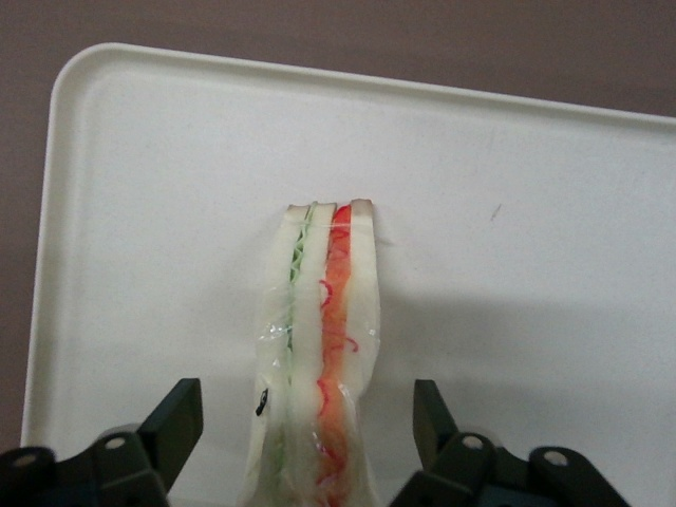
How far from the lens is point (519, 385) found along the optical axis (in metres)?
0.224

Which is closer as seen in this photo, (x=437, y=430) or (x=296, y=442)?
(x=437, y=430)

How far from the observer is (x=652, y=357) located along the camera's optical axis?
221mm

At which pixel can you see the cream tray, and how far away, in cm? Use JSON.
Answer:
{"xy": [549, 211], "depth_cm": 21.8}

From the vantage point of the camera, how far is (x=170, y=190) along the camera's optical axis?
0.729 ft

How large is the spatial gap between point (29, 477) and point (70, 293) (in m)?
0.158

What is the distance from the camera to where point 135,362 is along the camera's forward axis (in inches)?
9.01

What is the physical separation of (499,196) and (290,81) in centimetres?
12.6

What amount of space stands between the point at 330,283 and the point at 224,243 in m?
0.076

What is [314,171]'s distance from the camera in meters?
0.219

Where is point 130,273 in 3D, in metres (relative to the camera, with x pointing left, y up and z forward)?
(0.117, -0.008, 0.226)

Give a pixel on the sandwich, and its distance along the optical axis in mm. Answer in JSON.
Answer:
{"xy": [317, 349], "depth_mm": 174}

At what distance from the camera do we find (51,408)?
9.12 inches

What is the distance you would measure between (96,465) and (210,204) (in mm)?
147

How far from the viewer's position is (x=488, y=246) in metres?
0.220

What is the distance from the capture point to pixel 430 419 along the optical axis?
12.1 cm

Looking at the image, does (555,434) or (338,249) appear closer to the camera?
(338,249)

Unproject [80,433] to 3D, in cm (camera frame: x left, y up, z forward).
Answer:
(14.8, -9.9, 23.2)
